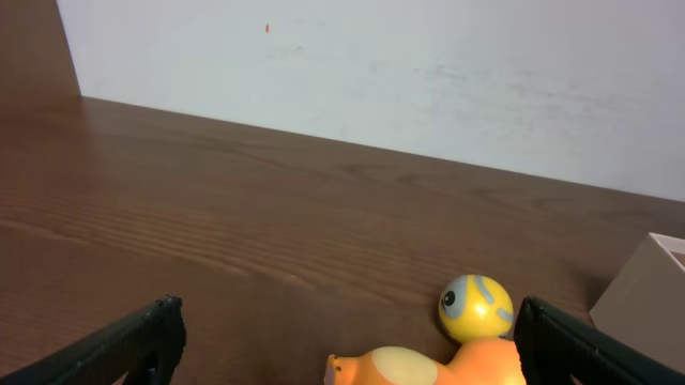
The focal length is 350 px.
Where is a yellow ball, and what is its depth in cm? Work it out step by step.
Pixel: (474, 305)
Opposite edges: (438, 313), (511, 300)
Size in pixels = √((511 - 438)² + (313 - 300)²) = 74 px
Real size ≈ 5.7 cm
Distance from the camera = focal length × real size / size in pixels = 350 × 5.7 / 74 = 27.0 cm
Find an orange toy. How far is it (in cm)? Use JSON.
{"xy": [486, 364], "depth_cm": 21.4}
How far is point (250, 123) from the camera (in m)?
0.632
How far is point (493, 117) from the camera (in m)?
0.567
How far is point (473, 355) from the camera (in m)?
0.221
